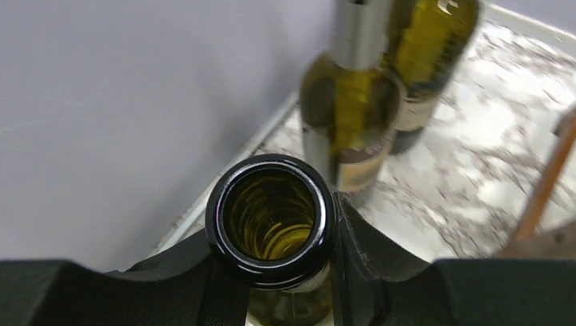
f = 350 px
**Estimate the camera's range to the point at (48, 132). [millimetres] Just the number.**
239

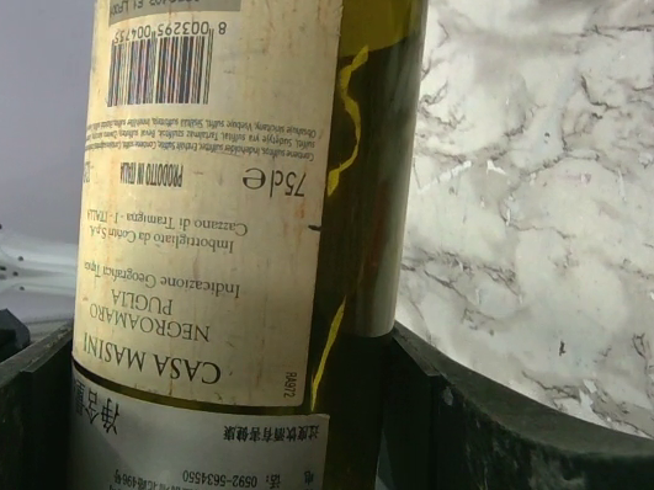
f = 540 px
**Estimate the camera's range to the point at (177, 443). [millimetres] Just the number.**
92

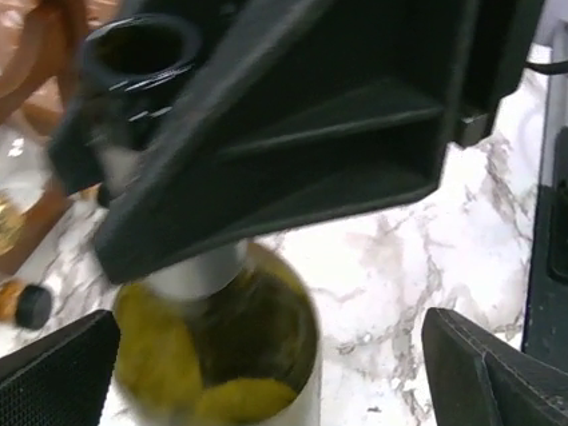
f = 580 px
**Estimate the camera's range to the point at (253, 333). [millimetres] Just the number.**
169

